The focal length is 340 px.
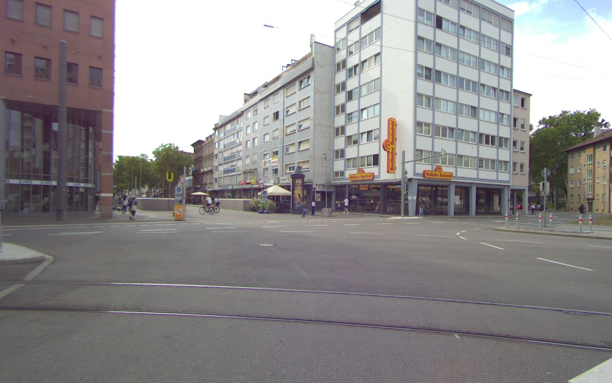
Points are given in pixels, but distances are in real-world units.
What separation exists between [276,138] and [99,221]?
129ft

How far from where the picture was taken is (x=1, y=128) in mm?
20219

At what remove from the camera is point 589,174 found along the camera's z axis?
215ft

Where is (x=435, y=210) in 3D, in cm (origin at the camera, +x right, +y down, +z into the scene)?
(1497, 210, 3992)

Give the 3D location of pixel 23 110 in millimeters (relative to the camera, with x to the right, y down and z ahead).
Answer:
(-20585, -5663, 25129)

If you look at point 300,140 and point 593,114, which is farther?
point 593,114

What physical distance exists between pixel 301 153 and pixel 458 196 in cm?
2127

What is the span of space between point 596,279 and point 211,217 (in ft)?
63.9

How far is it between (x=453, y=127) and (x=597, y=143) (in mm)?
44307

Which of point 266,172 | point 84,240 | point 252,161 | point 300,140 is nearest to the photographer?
point 84,240

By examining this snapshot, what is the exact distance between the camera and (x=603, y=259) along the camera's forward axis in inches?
338

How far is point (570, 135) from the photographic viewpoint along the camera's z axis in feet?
257

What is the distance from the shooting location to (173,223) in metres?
17.0

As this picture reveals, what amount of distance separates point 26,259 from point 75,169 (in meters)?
21.2

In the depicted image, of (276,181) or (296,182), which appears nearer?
(296,182)

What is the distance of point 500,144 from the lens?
4318 cm

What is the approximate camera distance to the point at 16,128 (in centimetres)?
2478

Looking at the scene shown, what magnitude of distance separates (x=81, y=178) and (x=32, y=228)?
13794mm

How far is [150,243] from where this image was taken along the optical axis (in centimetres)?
989

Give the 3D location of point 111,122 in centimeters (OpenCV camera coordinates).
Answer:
(-1298, -442, 2301)

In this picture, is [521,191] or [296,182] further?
[521,191]

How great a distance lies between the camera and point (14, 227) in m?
13.9

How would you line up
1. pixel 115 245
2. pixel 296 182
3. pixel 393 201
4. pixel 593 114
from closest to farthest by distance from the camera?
pixel 115 245
pixel 296 182
pixel 393 201
pixel 593 114
